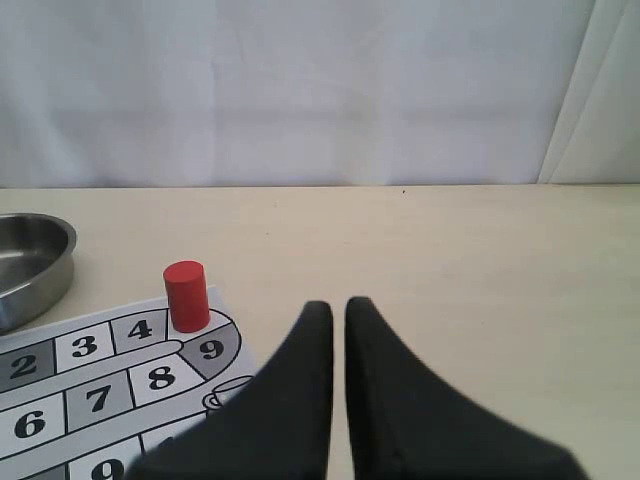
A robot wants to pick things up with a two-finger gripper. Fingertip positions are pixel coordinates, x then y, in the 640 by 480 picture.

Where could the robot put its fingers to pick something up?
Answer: [[155, 305], [218, 293]]

